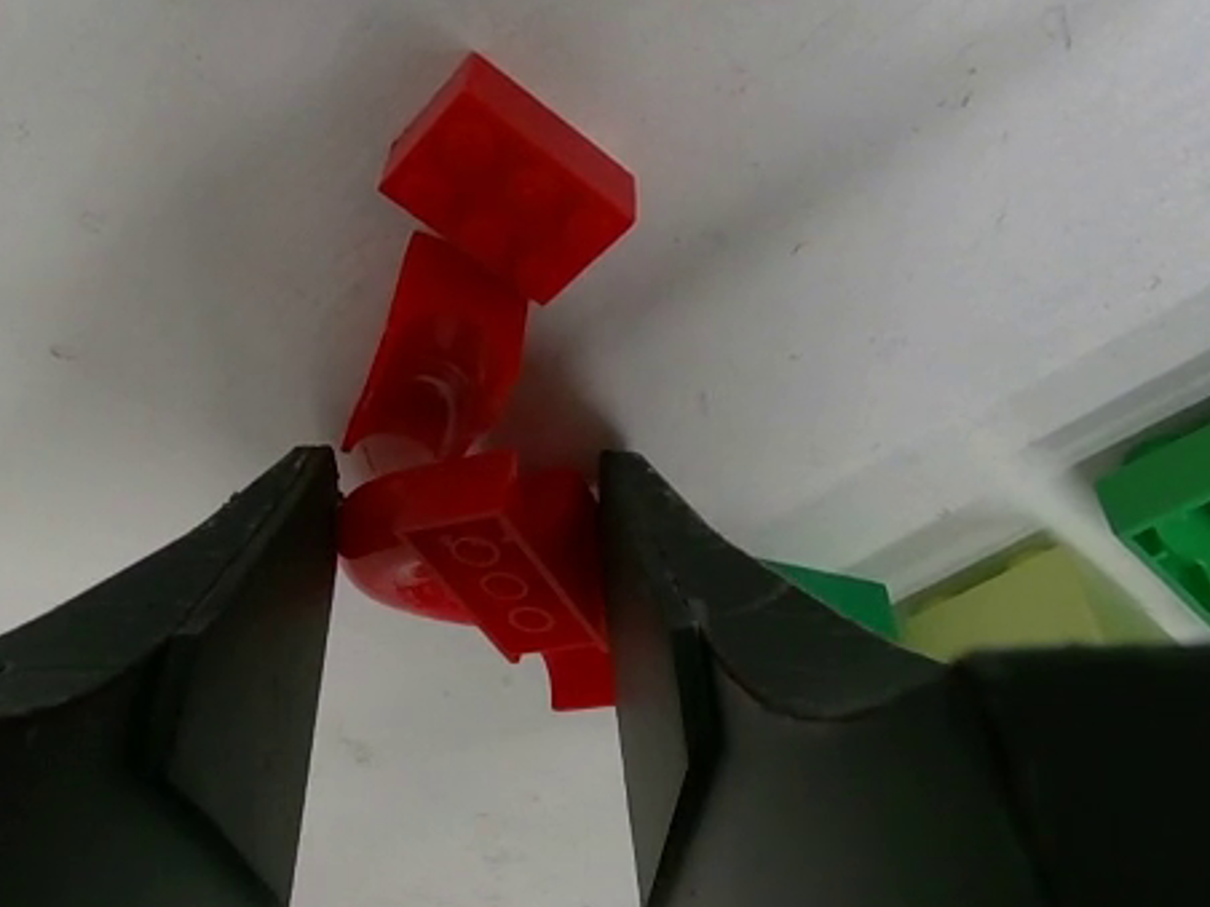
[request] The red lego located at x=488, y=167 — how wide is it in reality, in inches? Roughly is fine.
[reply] about 1 inch
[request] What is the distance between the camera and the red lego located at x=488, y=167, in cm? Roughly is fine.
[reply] about 11 centimetres
